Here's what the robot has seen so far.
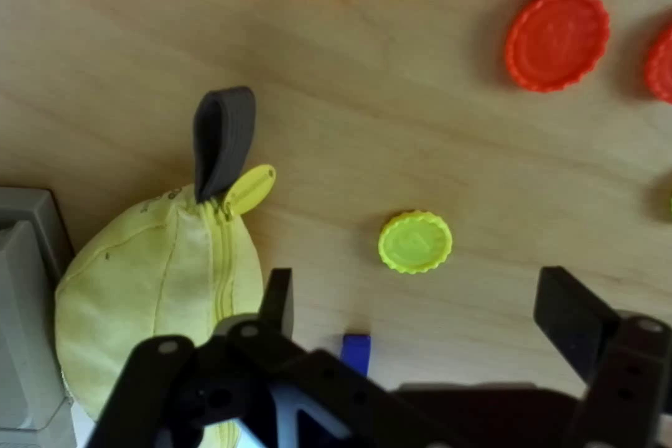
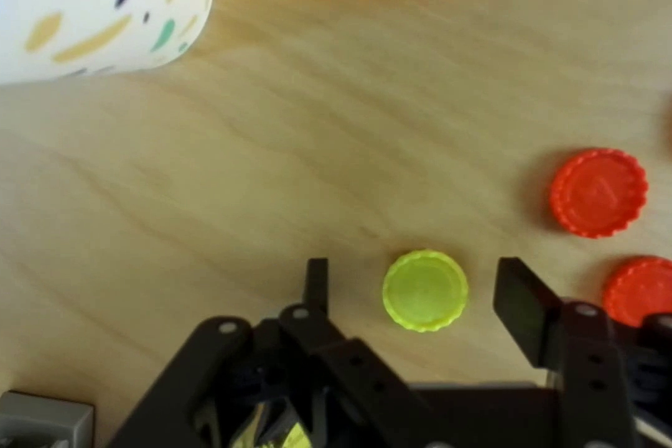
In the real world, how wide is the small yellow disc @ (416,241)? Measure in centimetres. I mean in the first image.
3.2 centimeters

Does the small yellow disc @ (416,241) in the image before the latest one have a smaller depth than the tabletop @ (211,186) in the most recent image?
no

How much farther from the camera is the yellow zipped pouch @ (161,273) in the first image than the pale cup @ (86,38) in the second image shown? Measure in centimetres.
8.6 centimeters

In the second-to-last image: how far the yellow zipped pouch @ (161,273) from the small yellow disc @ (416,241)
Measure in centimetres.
10.6 centimeters

